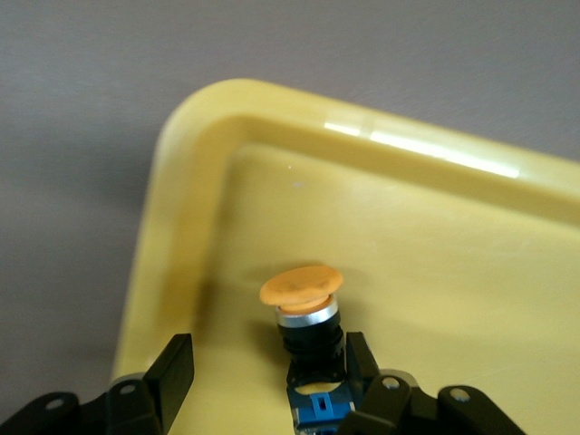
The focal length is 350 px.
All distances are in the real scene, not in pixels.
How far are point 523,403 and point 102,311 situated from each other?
0.230 metres

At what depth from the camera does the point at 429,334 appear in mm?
182

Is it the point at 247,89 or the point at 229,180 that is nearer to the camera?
the point at 247,89

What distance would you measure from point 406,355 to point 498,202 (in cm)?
9.0

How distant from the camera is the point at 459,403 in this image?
9.8 centimetres

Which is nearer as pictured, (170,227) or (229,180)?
(170,227)

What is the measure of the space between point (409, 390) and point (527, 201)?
0.107m

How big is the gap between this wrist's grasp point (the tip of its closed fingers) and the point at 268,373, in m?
0.034

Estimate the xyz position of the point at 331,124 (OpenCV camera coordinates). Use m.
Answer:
(0.016, -0.039, 0.144)

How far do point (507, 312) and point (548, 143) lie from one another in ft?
0.280

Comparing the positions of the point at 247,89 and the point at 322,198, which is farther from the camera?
the point at 322,198

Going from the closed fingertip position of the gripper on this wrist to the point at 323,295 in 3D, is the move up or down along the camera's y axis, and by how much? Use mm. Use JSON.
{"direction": "up", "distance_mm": 25}

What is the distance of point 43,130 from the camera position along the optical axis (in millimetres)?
177

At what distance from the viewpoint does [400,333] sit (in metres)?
0.183

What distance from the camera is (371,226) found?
6.90 inches

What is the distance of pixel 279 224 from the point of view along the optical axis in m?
0.177

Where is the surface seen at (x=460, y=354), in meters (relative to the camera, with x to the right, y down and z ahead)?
(0.088, 0.071, 0.182)

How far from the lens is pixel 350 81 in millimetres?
166

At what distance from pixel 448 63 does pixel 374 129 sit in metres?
0.057

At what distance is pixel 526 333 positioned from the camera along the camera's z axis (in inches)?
7.04

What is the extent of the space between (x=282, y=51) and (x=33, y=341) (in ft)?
0.670

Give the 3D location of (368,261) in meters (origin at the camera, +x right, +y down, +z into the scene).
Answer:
(0.039, 0.022, 0.178)

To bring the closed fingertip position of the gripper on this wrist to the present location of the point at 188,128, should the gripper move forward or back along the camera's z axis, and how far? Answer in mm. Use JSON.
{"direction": "back", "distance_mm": 20}

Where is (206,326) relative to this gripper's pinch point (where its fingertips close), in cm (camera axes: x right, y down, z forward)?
(-3.5, -0.3, 2.2)

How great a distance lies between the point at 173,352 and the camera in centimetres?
13.5
